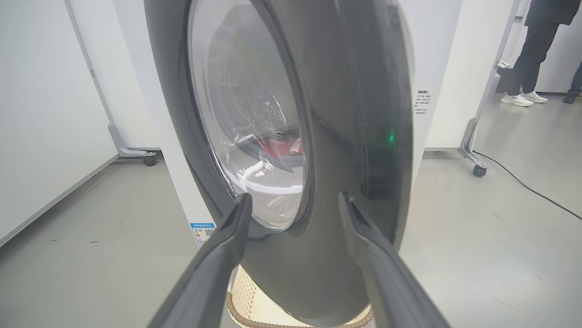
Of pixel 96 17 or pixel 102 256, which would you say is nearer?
pixel 102 256

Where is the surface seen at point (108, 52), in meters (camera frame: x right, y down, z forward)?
(-0.727, -0.433, 0.849)

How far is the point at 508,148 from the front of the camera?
1.16 meters

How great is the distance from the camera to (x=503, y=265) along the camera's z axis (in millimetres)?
553

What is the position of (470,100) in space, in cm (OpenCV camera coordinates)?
(75.6, -25.5, 90.6)

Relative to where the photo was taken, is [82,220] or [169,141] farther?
[82,220]

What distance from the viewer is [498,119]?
5.167 ft

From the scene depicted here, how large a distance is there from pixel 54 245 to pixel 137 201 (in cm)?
26.6

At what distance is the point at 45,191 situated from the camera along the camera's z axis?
732 millimetres

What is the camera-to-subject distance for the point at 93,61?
0.87m

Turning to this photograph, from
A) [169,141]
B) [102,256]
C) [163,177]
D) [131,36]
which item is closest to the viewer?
[131,36]

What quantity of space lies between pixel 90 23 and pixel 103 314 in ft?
3.23

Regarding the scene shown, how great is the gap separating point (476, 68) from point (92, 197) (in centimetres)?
161.9

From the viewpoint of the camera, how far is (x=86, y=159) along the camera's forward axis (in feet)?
2.91

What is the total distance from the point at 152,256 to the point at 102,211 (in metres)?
0.36

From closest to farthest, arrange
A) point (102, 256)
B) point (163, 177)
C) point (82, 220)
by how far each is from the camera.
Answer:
1. point (102, 256)
2. point (82, 220)
3. point (163, 177)

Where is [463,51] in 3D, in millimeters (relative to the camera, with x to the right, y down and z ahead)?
(656, -417, 811)

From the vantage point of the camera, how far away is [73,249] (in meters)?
0.64

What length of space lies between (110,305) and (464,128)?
4.520 feet

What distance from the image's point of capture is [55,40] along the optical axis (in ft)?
2.37

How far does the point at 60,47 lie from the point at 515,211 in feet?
5.62

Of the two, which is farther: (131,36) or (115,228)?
(115,228)

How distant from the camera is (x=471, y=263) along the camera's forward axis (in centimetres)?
55.9
